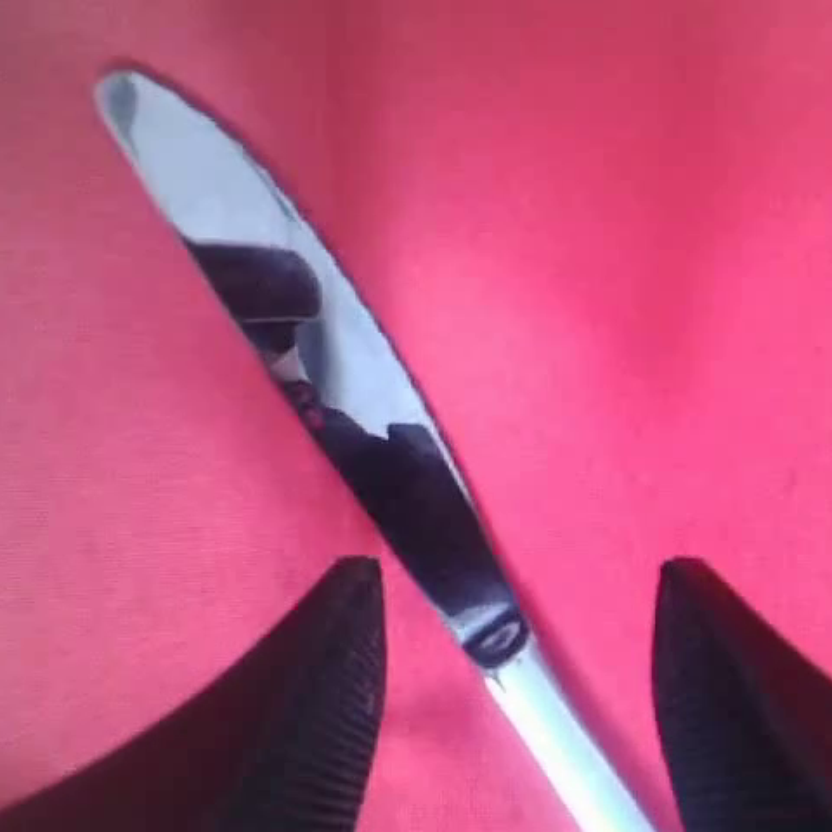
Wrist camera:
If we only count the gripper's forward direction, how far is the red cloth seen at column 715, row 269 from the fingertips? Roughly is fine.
3 centimeters.
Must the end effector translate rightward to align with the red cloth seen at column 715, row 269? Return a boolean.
True
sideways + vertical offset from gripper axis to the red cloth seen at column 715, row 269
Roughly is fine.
3 centimeters right / 4 centimeters up.
